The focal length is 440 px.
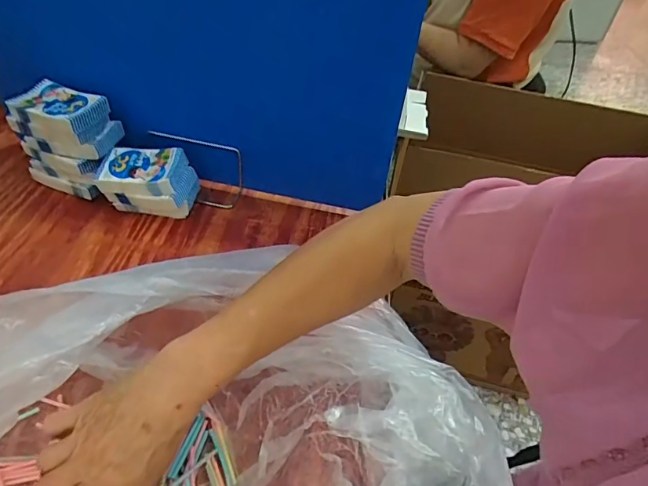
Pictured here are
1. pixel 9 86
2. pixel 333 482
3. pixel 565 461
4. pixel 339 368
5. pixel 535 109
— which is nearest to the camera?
pixel 565 461

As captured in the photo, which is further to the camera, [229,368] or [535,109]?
[535,109]

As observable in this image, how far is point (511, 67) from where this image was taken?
100.1 cm

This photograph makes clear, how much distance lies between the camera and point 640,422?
0.716ft

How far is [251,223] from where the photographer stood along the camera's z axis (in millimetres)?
642

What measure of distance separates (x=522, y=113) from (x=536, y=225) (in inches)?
31.65

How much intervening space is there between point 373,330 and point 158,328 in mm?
223

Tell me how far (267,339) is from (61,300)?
174mm

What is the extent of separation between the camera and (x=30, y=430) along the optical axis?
0.41 m

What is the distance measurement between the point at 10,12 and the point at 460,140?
83.7cm

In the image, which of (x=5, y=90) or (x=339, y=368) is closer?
(x=339, y=368)

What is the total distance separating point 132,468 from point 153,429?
33 mm

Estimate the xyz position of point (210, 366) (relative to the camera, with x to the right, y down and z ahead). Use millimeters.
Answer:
(-86, 94, 337)

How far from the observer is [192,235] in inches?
24.51

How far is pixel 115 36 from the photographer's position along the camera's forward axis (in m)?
0.57

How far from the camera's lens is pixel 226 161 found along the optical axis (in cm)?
66.7

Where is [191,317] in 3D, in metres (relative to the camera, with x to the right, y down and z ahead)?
(-0.138, 0.078, 0.464)

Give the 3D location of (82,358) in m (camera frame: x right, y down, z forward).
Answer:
(-0.218, 0.104, 0.401)

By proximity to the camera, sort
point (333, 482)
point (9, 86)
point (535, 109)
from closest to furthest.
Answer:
point (333, 482) → point (9, 86) → point (535, 109)

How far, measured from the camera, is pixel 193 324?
469 millimetres

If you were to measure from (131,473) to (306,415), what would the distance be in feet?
0.49

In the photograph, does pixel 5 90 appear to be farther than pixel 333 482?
Yes

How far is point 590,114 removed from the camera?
947 millimetres
